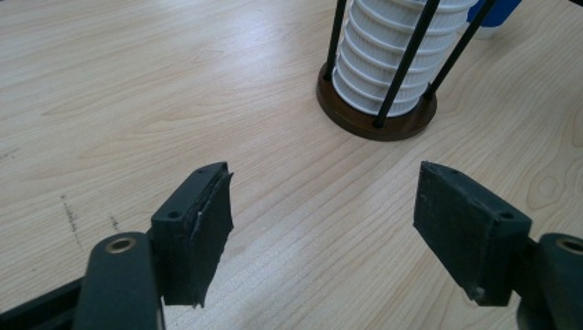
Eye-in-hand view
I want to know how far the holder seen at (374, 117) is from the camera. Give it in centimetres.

Maybe 24.4 cm.

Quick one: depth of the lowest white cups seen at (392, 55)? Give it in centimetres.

Looks like 20.0 cm.

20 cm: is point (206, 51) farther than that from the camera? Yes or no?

Yes

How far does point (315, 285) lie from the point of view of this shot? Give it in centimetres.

I'd say 17.8 cm.

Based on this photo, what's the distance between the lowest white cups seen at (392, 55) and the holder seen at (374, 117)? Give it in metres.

Estimated: 0.056 m.

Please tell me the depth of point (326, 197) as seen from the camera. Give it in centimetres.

Close to 21.2 cm.

